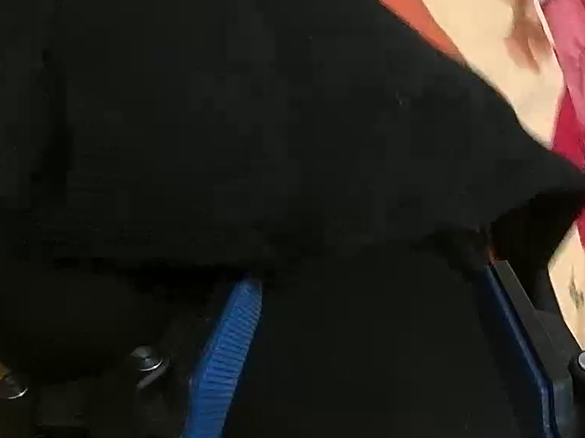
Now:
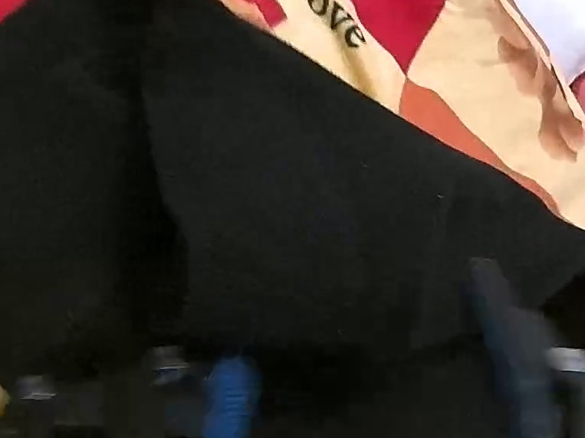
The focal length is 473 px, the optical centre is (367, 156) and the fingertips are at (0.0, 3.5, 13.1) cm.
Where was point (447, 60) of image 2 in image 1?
out of view
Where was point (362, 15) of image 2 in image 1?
out of view
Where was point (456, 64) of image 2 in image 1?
out of view
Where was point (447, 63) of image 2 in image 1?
out of view
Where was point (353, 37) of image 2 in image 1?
out of view
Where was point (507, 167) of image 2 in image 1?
[471, 66]
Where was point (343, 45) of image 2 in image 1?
out of view
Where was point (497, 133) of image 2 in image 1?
[465, 31]
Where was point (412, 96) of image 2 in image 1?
out of view
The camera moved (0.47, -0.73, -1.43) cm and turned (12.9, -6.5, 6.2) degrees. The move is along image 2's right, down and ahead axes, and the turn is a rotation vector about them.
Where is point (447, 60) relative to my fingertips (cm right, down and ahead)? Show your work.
Match in image 1: out of view, so can't triangulate
Estimated depth ~ 36.0 cm
Right of the camera ~ 6.3 cm
Down from the camera ~ -7.6 cm
From the fingertips = (right, down, depth) - fingertips = (6.3, -7.6, 36.0) - (0.0, 3.5, 13.1) = (6.3, -11.1, 22.9) cm
Between the fingers? no
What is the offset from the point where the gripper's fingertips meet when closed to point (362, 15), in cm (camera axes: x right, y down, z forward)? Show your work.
Match in image 1: out of view, so can't triangulate
Estimated depth ~ 31.3 cm
Right of the camera ~ -0.3 cm
Down from the camera ~ -9.7 cm
From the fingertips = (right, down, depth) - fingertips = (-0.3, -9.7, 31.3) - (0.0, 3.5, 13.1) = (-0.3, -13.2, 18.2) cm
Between the fingers? no
